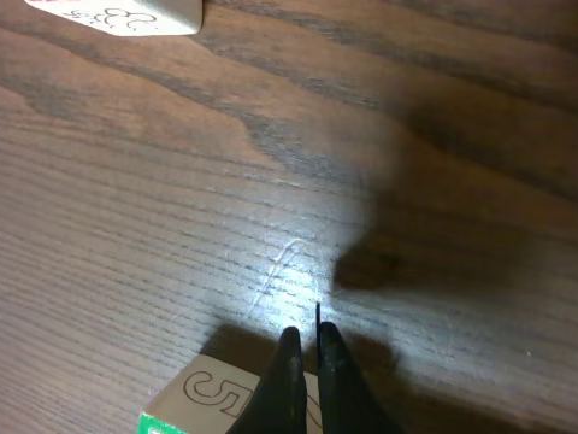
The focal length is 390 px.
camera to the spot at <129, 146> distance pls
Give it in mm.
125 mm.

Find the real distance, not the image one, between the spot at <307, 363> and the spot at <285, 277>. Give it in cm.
Straight line: 4.1 cm.

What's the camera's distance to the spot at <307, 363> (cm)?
Maybe 7.7 cm.

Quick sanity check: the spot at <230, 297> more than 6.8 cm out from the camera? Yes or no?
Yes

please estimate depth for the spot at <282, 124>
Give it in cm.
About 10.9 cm from the camera.

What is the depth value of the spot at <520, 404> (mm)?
Approximately 103 mm.

